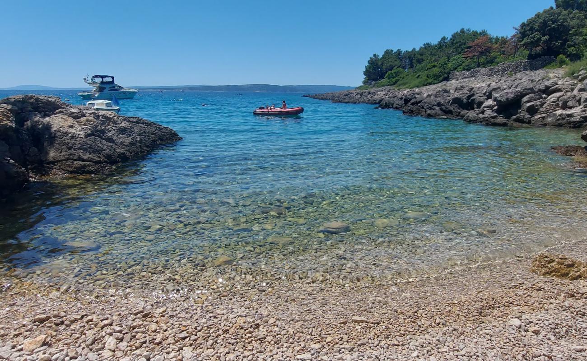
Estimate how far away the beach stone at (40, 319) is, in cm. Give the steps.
Opposite edges: (33, 320), (50, 317)
Physical span ≈ 26.1 cm
Apparent span = √((50 − 33)² + (320 − 317)²) = 17 px
Focal length ≈ 340 px
Distance from the camera = focal length × physical span ÷ apparent span = 340 × 26.1 ÷ 17 = 522.0 cm
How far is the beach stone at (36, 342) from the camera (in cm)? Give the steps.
Opposite edges: (22, 348), (48, 339)
Physical span ≈ 35.1 cm
Apparent span = √((48 − 22)² + (348 − 339)²) = 28 px
Distance from the camera = focal length × physical span ÷ apparent span = 340 × 35.1 ÷ 28 = 426.2 cm
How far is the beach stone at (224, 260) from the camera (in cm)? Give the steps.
Opposite edges: (212, 263), (232, 258)
Physical span ≈ 39.7 cm
Apparent span = √((232 − 212)² + (263 − 258)²) = 21 px
Distance from the camera = focal length × physical span ÷ apparent span = 340 × 39.7 ÷ 21 = 642.8 cm
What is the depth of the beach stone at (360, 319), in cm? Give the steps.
Opposite edges: (351, 318), (367, 320)
Physical span ≈ 23.9 cm
Apparent span = √((367 − 351)² + (320 − 318)²) = 16 px
Distance from the camera = focal length × physical span ÷ apparent span = 340 × 23.9 ÷ 16 = 507.9 cm
